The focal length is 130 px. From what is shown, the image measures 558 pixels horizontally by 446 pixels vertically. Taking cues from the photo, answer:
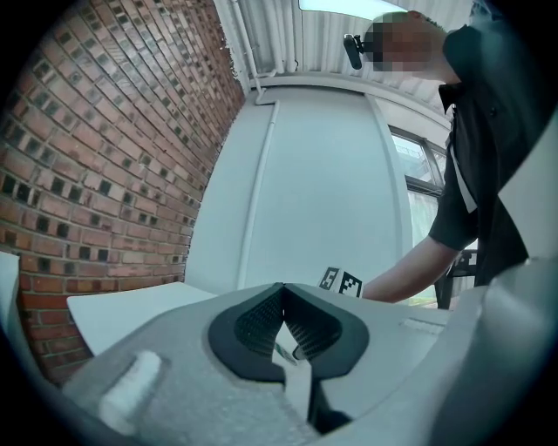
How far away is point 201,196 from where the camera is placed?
816 mm

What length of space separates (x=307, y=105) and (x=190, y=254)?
1532 mm

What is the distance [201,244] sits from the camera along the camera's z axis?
744mm

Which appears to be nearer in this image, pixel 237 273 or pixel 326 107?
pixel 237 273

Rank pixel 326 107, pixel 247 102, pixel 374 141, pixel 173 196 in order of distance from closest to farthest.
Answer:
1. pixel 173 196
2. pixel 374 141
3. pixel 326 107
4. pixel 247 102

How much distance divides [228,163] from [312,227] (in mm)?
733

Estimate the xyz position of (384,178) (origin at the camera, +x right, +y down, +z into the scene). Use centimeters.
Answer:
(70.4, -28.6, 73.5)

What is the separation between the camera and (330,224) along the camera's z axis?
27.67 inches

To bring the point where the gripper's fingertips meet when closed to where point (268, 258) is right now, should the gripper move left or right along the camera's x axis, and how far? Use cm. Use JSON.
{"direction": "left", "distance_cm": 7.1}

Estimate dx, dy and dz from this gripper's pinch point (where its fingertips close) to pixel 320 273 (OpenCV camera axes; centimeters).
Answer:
(19.9, 22.7, 53.5)

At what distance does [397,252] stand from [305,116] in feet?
3.964

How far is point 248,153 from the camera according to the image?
88.0 centimetres

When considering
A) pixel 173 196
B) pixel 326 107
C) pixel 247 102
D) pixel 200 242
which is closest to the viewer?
pixel 173 196

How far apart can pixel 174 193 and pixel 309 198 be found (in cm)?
75.2

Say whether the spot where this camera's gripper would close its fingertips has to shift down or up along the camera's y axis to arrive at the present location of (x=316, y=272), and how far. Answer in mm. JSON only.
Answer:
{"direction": "down", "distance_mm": 218}

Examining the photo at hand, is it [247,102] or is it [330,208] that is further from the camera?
[247,102]

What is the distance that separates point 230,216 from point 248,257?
0.272 metres

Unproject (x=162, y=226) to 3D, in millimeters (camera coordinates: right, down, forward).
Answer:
(-598, 34, 538)

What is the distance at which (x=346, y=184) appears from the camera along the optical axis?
2.458 ft

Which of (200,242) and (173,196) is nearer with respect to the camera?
(173,196)

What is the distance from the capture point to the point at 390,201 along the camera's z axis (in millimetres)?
695

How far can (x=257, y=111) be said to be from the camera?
100.8cm

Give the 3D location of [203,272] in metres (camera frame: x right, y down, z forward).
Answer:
(-0.463, 0.313, 0.698)

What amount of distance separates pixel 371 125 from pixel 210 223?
1.498m

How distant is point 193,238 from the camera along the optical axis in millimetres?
759

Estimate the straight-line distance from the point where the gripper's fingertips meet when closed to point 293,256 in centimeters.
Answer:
59.1

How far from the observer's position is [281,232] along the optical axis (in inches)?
28.35
